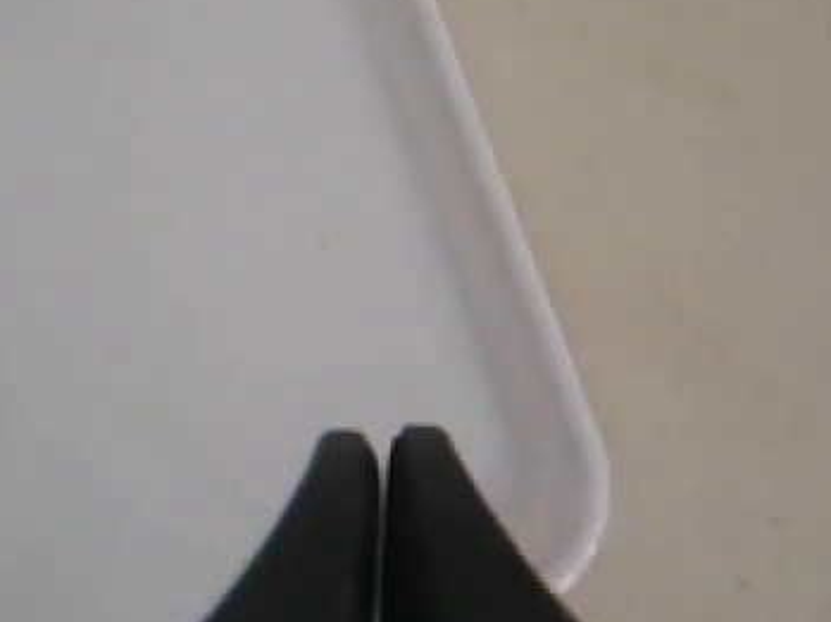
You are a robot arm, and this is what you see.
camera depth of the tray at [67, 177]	0.28 m
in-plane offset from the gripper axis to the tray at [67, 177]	0.08 m left, 0.02 m down
